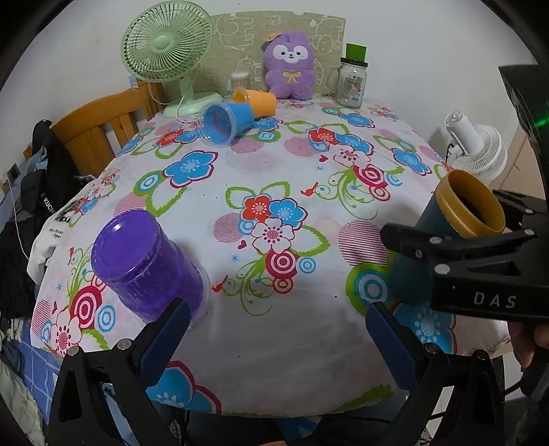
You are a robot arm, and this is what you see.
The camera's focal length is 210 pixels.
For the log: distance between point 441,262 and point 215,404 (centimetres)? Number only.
16.3
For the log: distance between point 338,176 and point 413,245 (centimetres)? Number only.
18.5
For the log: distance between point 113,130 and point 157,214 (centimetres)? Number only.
69.7
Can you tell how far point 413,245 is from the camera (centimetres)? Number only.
9.9
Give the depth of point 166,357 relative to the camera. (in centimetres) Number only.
7.6
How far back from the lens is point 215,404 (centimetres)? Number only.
11.2
